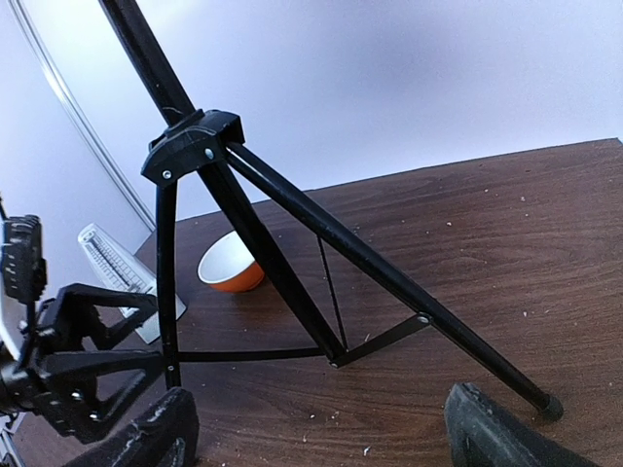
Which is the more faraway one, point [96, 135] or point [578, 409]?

Point [96, 135].

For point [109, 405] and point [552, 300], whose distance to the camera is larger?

Point [552, 300].

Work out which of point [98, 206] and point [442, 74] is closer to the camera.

Point [442, 74].

